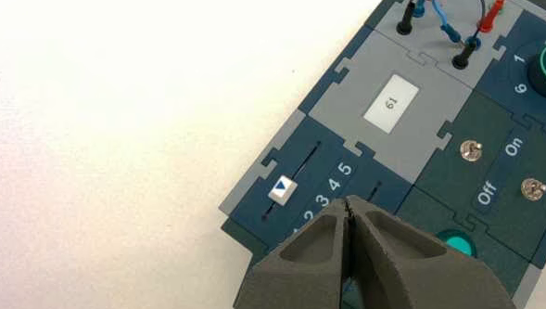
Check whether the camera can see a white slider.
yes

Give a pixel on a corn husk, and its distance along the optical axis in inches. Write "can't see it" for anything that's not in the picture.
can't see it

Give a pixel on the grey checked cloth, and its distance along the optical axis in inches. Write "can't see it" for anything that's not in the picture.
can't see it

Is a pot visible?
no

